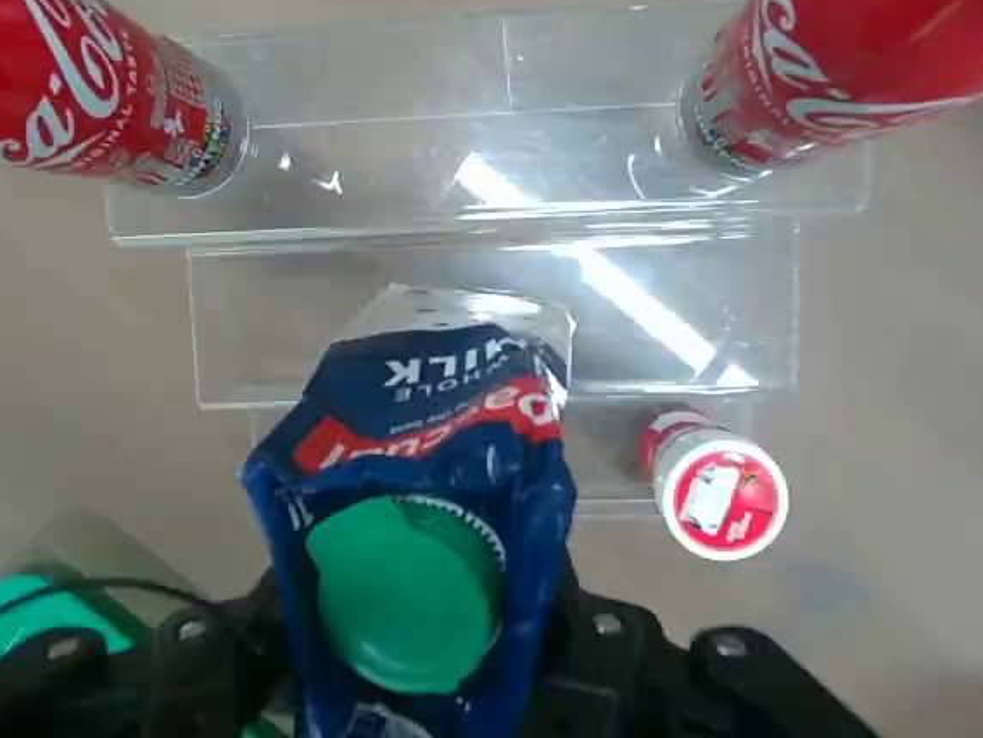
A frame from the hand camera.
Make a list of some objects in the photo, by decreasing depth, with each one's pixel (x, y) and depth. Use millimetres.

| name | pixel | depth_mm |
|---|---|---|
| clear acrylic shelf | [602, 441] | 408 |
| small white red bottle | [717, 493] | 294 |
| clear acrylic shelf | [531, 127] | 247 |
| green plastic object | [410, 590] | 95 |

